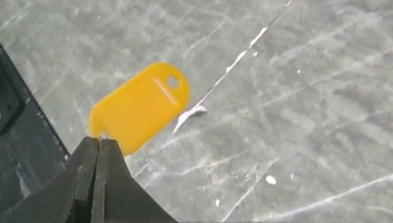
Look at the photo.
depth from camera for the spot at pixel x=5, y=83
0.485 m.
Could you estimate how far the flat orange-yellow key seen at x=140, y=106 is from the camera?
0.159 m.
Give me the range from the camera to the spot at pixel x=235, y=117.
0.358 m.
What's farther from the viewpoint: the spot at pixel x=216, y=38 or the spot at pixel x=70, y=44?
The spot at pixel x=70, y=44.
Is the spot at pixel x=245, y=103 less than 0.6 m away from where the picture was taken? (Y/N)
Y.
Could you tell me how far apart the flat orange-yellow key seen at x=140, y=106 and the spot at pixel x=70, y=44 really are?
0.325 m.
